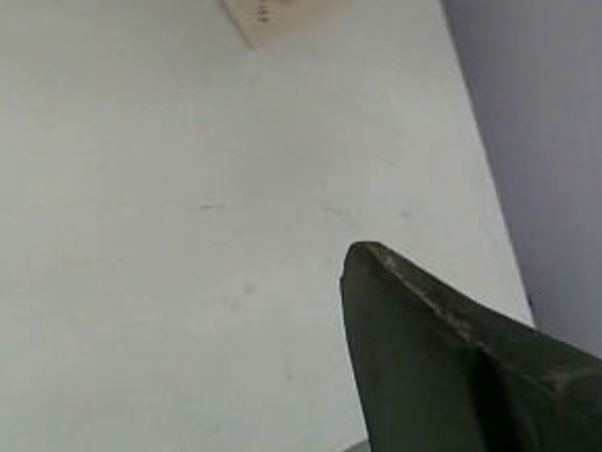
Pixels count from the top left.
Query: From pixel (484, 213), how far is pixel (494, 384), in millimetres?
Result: About 633 mm.
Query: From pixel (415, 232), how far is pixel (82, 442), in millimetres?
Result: About 327 mm.
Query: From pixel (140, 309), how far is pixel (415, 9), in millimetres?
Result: About 407 mm.
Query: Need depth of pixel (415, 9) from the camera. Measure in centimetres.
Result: About 70.0 cm.
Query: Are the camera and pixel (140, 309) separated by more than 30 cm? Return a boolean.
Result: True
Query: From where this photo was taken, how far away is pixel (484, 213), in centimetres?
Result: About 71.1 cm.
